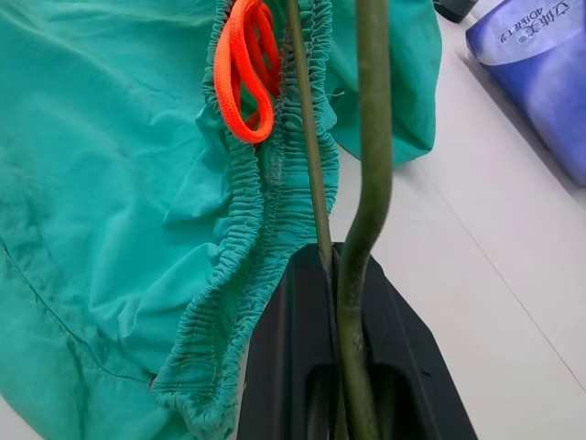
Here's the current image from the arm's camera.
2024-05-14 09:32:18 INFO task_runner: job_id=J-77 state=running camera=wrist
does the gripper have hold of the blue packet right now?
No, the blue packet is lying clear of the gripper.
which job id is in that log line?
J-77
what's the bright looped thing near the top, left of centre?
an orange cord, like a drawstring
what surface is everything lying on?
a plain white, flat surface
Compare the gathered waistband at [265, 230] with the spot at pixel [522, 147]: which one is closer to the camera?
gathered waistband at [265, 230]
